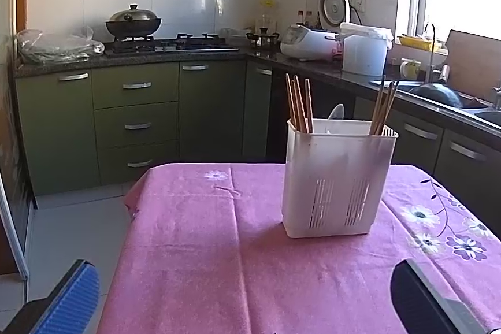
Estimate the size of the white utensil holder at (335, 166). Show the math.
True size ≈ 16.4 cm
Opposite edges: (334, 235), (343, 119)
Size in pixels = sqrt((343 - 334)^2 + (235 - 119)^2) = 116 px
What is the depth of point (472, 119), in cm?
88.3
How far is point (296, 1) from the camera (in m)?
2.189
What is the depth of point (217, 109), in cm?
202.4
